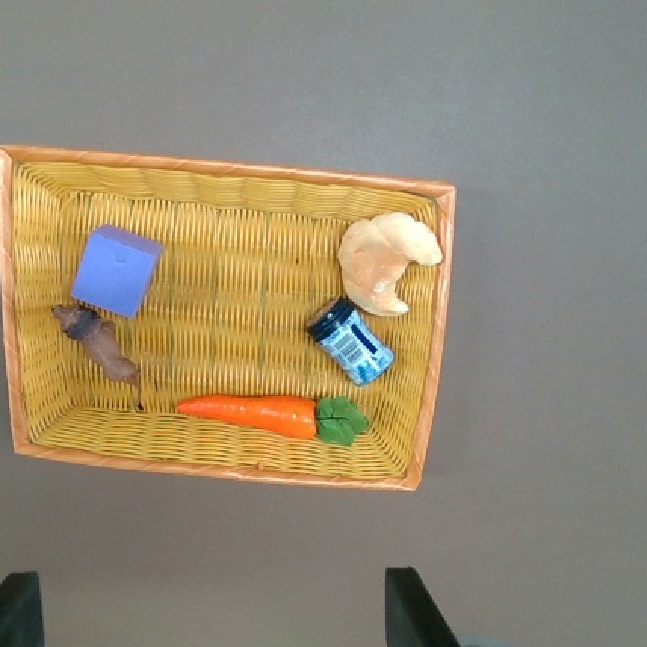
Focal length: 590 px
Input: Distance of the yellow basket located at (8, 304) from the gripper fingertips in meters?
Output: 0.426 m
